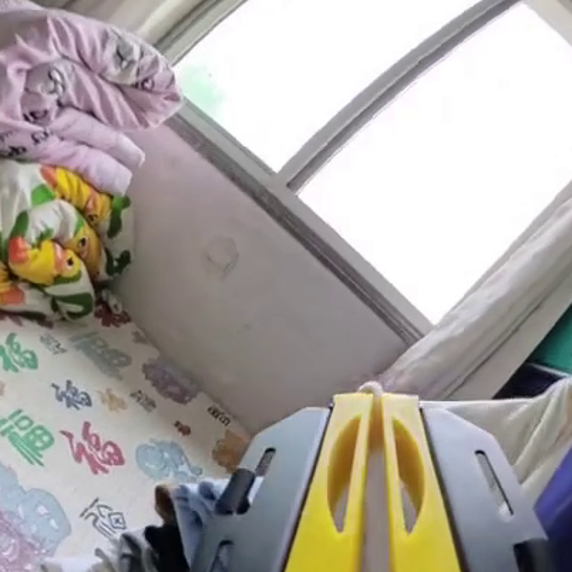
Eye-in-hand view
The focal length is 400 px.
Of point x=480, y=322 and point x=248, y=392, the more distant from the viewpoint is point x=248, y=392.
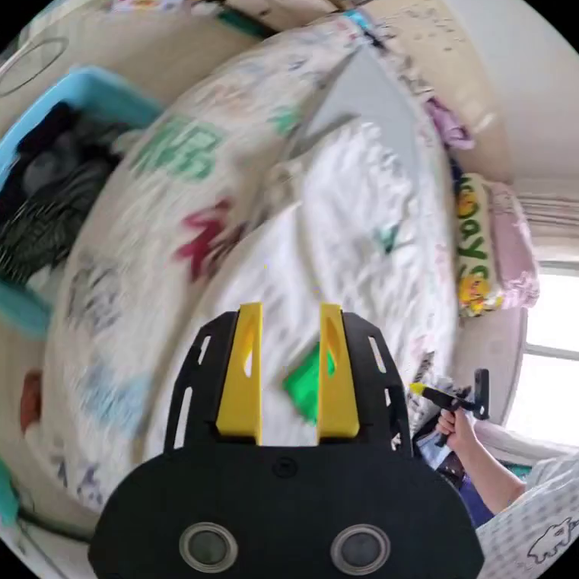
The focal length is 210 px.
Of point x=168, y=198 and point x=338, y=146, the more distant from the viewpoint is point x=338, y=146.
